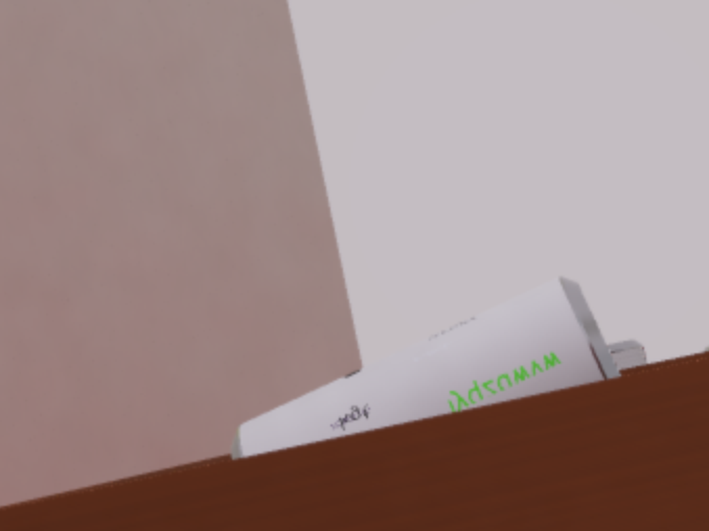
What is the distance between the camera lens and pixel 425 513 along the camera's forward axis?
45.8cm

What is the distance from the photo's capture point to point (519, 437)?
456 millimetres

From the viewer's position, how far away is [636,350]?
1137mm

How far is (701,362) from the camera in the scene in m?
0.453
